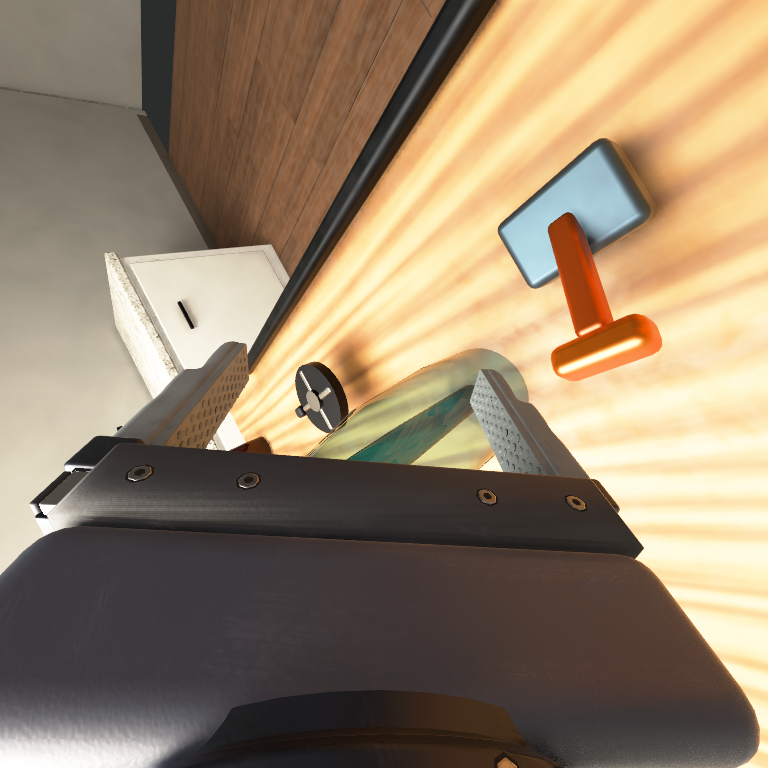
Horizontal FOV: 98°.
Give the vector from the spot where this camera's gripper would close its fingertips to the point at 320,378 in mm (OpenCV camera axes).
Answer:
(-87, -4, 345)

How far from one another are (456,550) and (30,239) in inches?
125.84

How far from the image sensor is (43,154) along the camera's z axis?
2328 mm

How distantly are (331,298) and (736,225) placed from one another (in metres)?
0.465

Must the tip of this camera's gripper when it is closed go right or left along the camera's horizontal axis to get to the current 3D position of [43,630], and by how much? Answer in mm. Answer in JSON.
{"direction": "left", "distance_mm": 34}

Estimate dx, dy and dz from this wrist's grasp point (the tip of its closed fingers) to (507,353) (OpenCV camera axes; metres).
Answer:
(0.147, -0.029, 0.209)

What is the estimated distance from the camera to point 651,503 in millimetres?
323

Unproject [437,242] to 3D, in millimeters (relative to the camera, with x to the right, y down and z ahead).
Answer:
(62, -163, 384)

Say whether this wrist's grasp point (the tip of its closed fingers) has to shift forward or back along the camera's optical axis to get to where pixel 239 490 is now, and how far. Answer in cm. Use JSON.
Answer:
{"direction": "back", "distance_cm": 9.8}

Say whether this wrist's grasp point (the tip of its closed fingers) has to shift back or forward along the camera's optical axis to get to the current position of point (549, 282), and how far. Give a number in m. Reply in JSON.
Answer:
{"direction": "forward", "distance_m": 0.126}

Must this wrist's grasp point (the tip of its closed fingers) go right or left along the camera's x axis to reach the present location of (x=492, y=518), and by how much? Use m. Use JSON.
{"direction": "right", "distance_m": 0.031}

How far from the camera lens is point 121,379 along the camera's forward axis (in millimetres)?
2128

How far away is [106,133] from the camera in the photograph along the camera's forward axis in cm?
262.6

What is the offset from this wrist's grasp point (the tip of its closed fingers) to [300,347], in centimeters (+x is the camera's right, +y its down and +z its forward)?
(-16.1, -7.0, 51.8)

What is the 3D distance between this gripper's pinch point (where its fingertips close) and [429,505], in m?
0.101

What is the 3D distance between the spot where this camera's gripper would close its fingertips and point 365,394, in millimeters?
421

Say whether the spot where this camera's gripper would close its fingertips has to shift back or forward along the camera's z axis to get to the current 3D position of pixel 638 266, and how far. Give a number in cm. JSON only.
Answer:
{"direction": "forward", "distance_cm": 10.4}

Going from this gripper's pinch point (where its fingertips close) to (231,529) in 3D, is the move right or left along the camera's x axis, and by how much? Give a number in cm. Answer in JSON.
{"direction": "left", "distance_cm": 1.8}

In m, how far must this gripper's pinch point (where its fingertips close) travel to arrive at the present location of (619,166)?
0.231
